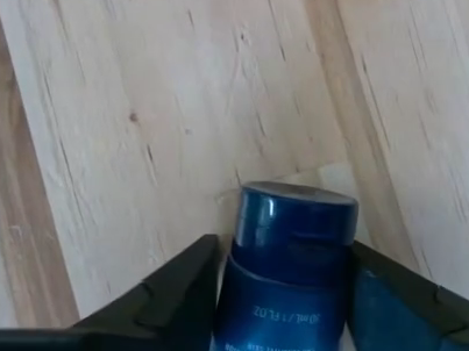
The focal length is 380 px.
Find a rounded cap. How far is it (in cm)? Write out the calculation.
Position in the image: (292, 234)
Opposite edges: (237, 224), (349, 244)
Size in the image = sqrt((349 - 237)^2 + (244 - 224)^2) = 114 px
True size ≈ 2.8 cm
Depth = focal length * true size / size in the image = 380 * 2.8 / 114 = 9.3 cm
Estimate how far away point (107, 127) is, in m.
0.104
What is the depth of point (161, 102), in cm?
10.4
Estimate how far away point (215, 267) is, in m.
0.098
